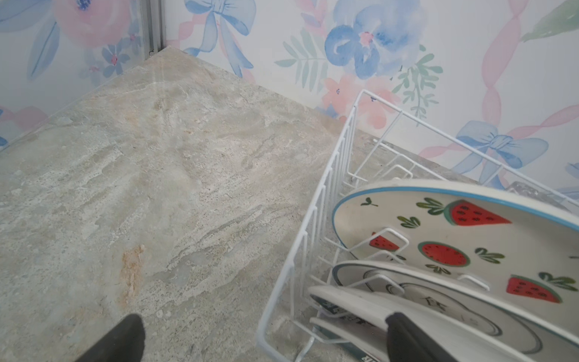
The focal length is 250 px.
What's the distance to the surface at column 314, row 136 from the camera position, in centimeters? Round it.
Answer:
46
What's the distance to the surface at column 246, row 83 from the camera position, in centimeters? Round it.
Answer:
50
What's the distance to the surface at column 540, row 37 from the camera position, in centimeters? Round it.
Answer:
40
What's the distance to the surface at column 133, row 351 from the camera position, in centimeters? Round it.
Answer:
8
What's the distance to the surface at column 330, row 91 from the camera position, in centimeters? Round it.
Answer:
51
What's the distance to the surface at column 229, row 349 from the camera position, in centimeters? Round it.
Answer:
22
